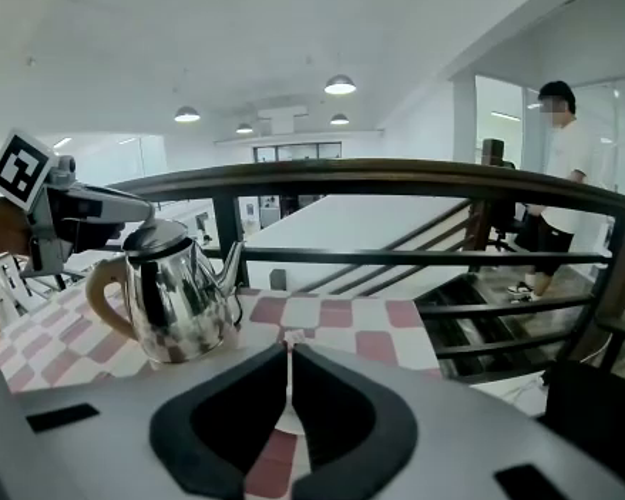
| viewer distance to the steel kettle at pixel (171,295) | 238 mm |
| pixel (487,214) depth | 1681 mm |
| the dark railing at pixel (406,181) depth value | 435 mm |
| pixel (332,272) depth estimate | 2218 mm |
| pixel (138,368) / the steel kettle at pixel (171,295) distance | 176 mm |
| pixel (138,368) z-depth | 265 mm |
